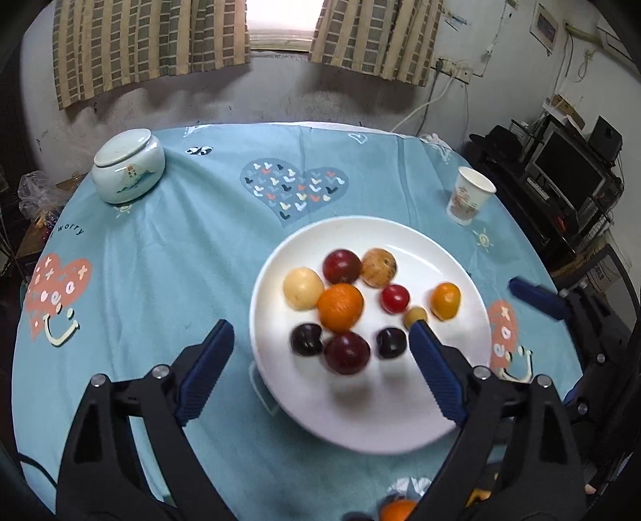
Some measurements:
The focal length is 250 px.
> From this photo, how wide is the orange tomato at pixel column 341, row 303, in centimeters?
roughly 3.9 cm
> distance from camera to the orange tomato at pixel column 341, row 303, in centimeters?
roughly 20.7 cm
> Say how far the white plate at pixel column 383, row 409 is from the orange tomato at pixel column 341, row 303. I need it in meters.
roughly 0.109 m
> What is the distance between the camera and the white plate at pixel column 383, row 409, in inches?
roughly 7.3 in
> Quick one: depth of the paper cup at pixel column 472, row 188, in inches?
roughly 12.6 in
